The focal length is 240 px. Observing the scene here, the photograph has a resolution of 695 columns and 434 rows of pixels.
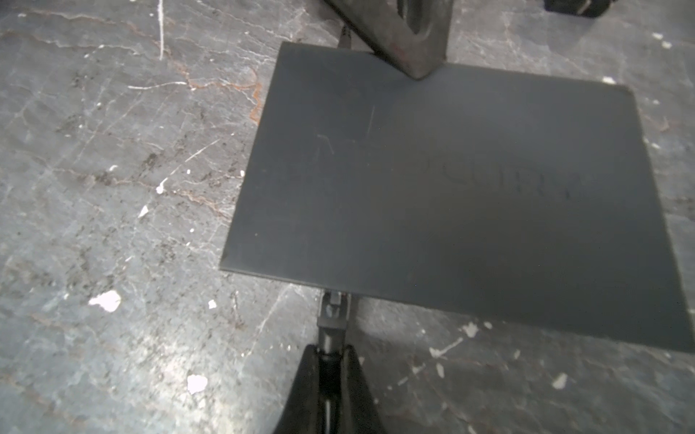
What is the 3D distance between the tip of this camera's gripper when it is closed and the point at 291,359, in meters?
0.017

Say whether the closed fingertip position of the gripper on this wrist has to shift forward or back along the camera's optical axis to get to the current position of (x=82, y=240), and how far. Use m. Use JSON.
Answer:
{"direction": "forward", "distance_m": 0.019}

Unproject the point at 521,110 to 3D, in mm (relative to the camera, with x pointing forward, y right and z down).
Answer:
(110, 85, -45)

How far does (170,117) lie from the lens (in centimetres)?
13.3

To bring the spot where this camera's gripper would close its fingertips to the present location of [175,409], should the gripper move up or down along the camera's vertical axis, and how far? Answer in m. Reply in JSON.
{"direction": "down", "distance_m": 0.019}

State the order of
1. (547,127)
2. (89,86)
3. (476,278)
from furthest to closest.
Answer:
1. (89,86)
2. (547,127)
3. (476,278)

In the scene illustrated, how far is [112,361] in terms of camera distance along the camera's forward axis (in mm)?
99

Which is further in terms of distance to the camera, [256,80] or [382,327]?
[256,80]

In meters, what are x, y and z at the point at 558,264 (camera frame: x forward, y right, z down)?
(0.088, 0.082, 0.016)

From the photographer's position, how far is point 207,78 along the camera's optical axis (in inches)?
5.55

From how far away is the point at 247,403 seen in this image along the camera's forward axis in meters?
0.094

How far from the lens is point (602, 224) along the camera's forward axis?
94 mm

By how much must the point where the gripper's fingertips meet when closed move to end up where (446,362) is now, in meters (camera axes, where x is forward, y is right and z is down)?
(0.004, 0.047, 0.005)

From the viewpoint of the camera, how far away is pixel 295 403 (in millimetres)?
62

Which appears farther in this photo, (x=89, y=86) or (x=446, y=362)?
(x=89, y=86)

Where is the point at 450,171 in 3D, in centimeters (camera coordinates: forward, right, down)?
(10.1, 4.9, -1.8)

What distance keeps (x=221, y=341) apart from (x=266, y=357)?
0.020 metres

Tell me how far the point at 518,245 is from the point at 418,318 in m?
0.046

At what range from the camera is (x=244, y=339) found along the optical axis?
101 millimetres

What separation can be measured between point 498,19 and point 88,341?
271 mm

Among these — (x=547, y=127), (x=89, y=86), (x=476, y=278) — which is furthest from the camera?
(x=89, y=86)

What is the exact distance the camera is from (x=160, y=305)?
0.345ft

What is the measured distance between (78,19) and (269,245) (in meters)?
0.201

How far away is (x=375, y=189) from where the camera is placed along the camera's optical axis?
0.325ft

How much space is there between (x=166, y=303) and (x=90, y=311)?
3.2cm

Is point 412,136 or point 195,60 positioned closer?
point 412,136

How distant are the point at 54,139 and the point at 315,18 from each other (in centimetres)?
16.0
